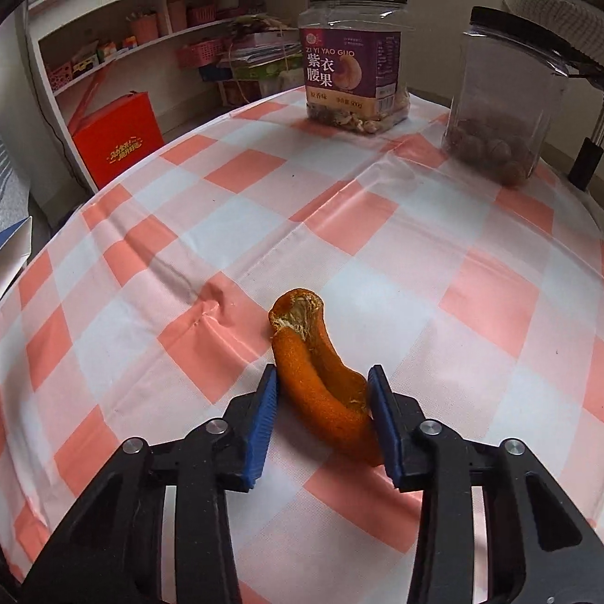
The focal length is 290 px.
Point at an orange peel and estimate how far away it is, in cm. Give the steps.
Location: (326, 393)
Endpoints: (291, 401), (350, 369)
Apparent span = √((350 - 291)² + (401 - 369)²) = 67 px
Physical span ≈ 2.8 cm
Depth = focal length × physical span / apparent span = 290 × 2.8 / 67 = 12.1 cm
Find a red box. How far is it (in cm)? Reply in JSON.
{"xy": [117, 135], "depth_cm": 55.3}
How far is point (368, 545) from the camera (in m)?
0.087
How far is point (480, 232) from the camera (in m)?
0.174
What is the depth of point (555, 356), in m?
0.125
